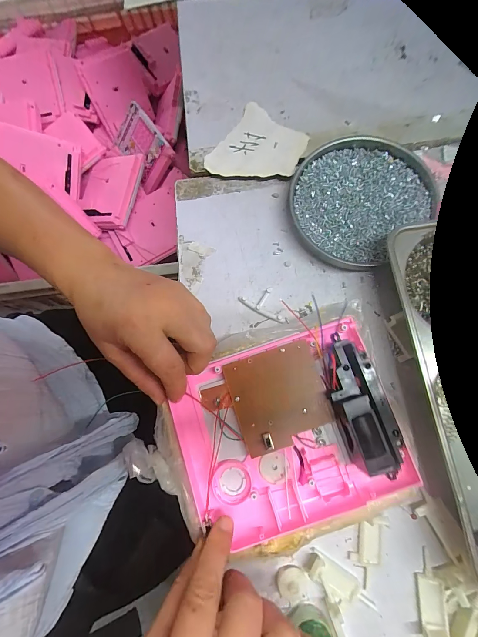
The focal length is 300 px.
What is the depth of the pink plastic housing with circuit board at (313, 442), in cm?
22.2
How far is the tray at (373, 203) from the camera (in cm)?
30.3
